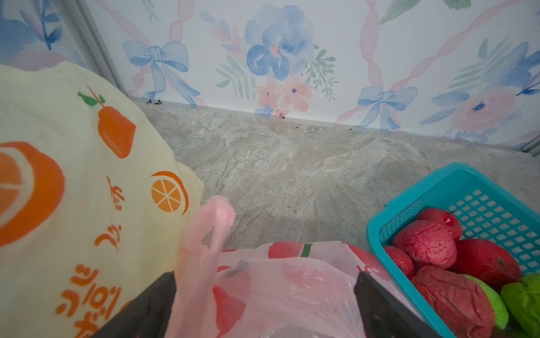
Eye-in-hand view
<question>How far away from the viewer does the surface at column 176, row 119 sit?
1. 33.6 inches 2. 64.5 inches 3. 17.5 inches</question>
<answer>3</answer>
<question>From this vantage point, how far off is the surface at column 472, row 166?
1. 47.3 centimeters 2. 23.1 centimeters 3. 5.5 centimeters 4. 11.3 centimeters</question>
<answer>1</answer>
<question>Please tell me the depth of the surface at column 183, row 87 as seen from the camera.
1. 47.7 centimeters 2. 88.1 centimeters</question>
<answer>1</answer>
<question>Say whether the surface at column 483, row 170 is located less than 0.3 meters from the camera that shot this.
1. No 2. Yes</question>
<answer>1</answer>
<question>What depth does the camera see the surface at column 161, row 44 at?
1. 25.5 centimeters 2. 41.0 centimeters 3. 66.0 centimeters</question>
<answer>2</answer>
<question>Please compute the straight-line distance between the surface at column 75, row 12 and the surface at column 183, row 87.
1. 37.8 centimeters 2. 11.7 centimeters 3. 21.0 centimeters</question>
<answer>3</answer>
